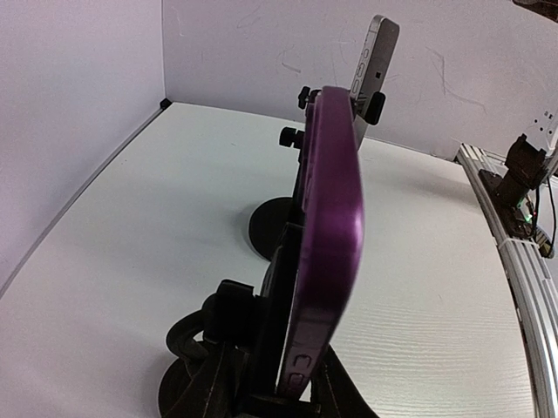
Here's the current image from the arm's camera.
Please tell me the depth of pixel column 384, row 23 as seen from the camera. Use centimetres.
18.5 cm from the camera.
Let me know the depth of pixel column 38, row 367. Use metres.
I'd say 0.220 m.
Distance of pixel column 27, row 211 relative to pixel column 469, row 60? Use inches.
Around 33.7 in, point to point.
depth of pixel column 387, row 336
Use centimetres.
About 29.9 cm from the camera.
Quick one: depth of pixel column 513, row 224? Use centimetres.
Close to 43.3 cm.
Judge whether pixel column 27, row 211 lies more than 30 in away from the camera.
No.
